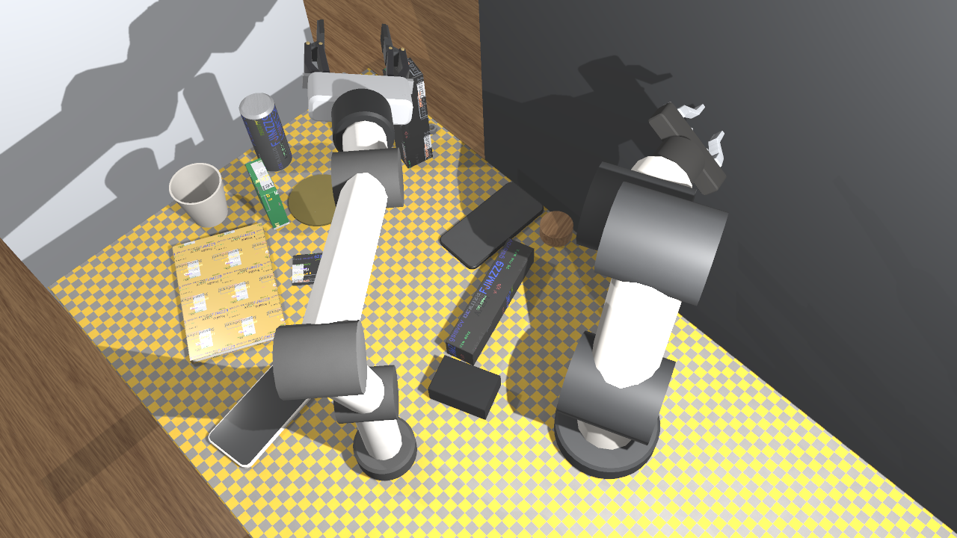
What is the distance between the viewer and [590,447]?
3.624ft

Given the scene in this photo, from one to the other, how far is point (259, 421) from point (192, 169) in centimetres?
41.3

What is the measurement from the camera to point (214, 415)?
1182mm

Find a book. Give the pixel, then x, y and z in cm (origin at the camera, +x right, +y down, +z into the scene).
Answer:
(227,293), at (-36.7, 3.6, 126.9)

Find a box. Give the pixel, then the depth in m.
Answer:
(464, 387), 1.155 m

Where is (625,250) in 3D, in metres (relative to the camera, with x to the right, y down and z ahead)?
(0.150, -0.019, 0.884)

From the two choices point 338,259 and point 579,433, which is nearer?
point 338,259

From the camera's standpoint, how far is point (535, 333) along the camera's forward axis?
1232 millimetres

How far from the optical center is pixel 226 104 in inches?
63.05

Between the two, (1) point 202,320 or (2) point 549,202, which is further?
(2) point 549,202

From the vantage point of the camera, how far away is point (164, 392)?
3.943 feet

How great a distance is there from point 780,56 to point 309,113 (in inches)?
25.29

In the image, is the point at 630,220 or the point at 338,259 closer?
the point at 338,259

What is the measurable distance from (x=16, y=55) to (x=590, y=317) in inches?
35.70

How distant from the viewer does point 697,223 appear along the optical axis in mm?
872

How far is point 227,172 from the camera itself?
140.3 centimetres

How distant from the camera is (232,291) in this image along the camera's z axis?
1270 millimetres

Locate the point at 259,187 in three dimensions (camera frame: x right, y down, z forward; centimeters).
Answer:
(-32.3, -11.9, 127.5)

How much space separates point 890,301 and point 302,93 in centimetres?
113.3
